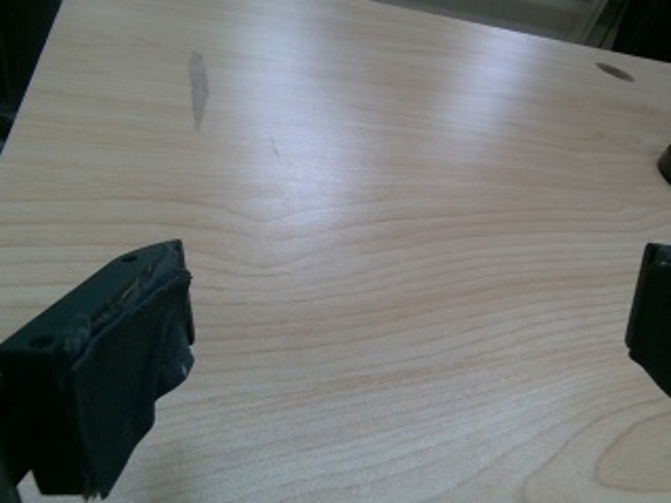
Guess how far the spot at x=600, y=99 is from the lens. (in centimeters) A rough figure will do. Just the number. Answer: 42
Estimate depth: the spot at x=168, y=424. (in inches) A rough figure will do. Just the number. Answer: 5
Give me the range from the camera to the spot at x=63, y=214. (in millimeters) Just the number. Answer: 161
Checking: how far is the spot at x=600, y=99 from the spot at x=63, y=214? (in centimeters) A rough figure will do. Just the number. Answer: 45
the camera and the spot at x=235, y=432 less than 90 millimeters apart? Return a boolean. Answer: false
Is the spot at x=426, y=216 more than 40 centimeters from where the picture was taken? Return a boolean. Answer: false
